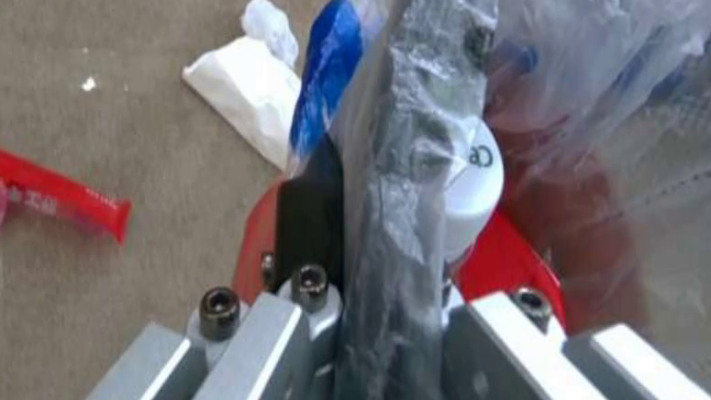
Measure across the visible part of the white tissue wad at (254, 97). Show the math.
Real span ≈ 9.9 cm
Edge pixels: (230, 123), (285, 65)
Span in pixels = √((285 − 230)² + (123 − 65)²) = 80 px
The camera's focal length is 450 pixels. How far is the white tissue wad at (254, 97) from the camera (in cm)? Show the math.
Distance = focal length × real span ÷ span in pixels = 450 × 9.9 ÷ 80 = 55.7 cm
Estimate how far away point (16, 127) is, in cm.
44.8
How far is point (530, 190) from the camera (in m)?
0.232
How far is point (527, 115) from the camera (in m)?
0.198
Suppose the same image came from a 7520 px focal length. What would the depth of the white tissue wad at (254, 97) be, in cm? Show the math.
Distance = focal length × real span ÷ span in pixels = 7520 × 9.9 ÷ 80 = 930.6 cm
